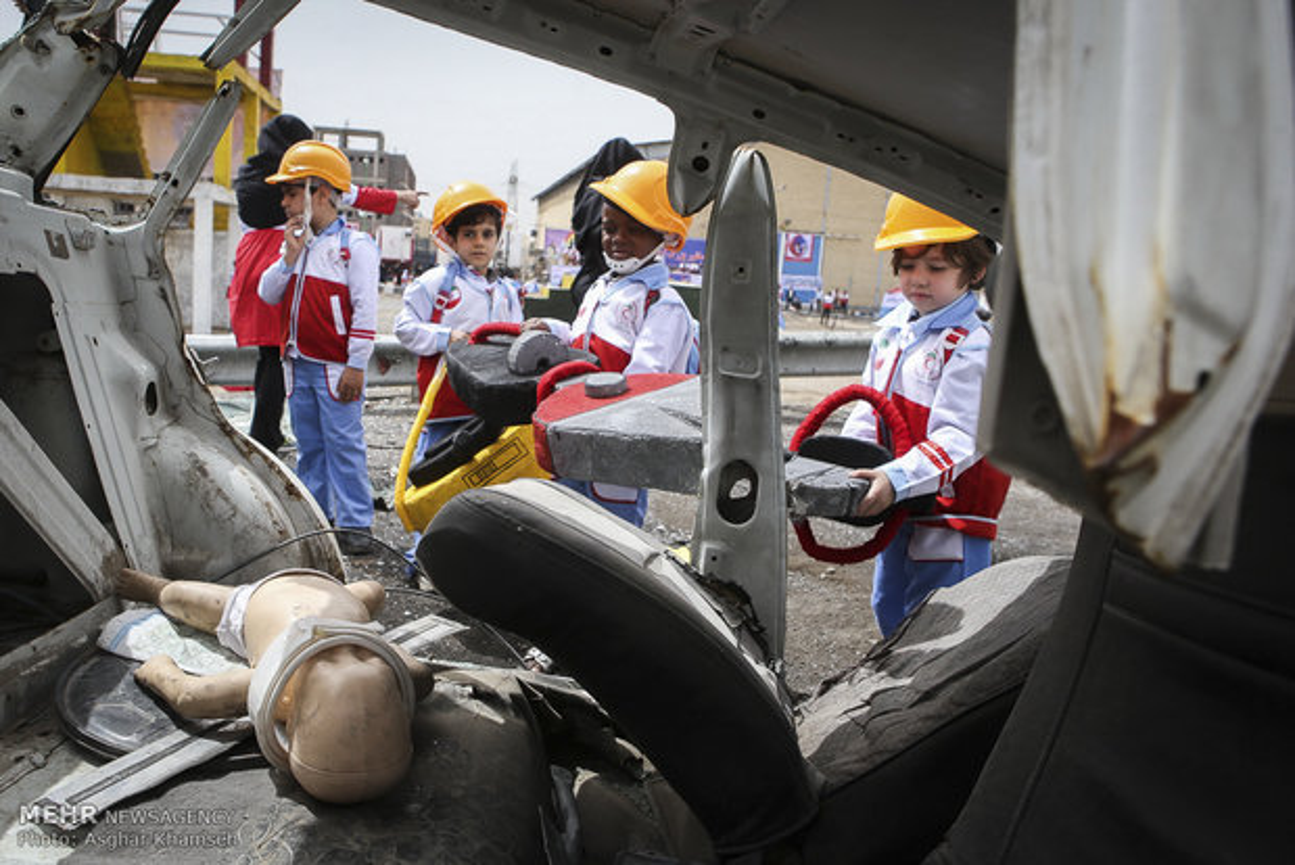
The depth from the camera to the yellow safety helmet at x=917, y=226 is 2.31 metres.
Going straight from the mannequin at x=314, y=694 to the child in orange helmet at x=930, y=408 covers 1.47 metres.
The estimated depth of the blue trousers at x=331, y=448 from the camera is 3.60 metres.
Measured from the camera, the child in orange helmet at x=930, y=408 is 2.35 metres away.
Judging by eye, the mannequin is 1.41 metres from the camera.
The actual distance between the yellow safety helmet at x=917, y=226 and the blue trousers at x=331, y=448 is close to 2.15 metres.
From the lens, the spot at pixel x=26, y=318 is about 2.04 metres away.
